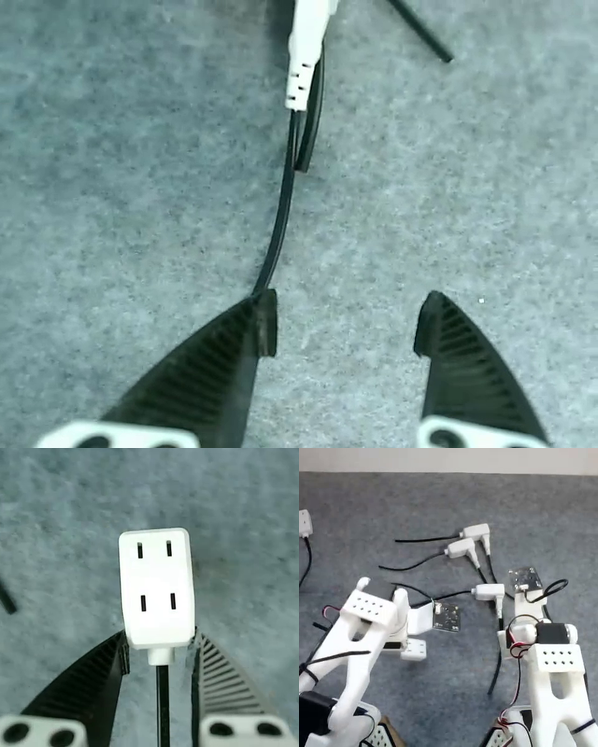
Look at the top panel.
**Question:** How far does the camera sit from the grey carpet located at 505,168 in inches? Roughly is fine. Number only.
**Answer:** 6

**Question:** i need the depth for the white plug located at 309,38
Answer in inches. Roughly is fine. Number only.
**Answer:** 5

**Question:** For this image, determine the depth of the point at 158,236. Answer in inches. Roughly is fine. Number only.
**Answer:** 6

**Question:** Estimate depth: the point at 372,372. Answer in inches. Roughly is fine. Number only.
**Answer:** 7

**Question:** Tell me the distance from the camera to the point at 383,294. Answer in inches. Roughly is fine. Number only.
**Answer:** 7

